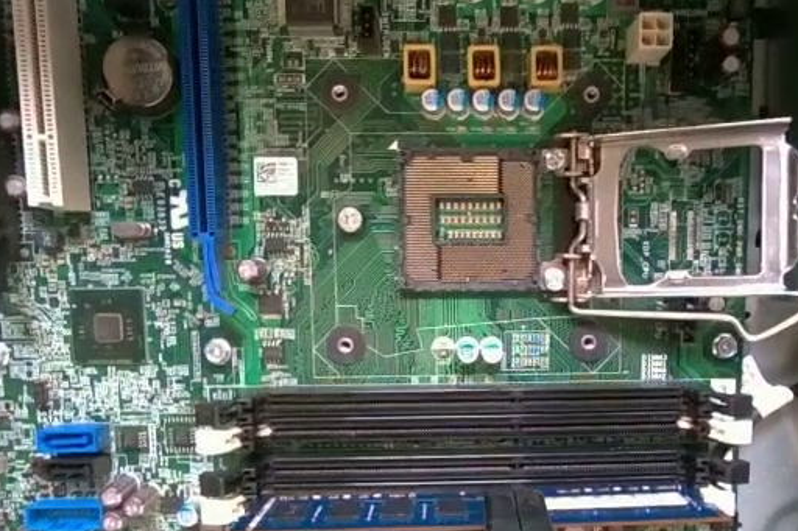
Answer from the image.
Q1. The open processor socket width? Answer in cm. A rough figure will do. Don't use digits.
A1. four centimetres

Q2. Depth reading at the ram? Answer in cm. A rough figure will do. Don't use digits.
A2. eighteen centimetres

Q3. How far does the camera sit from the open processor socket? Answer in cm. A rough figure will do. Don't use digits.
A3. nineteen centimetres

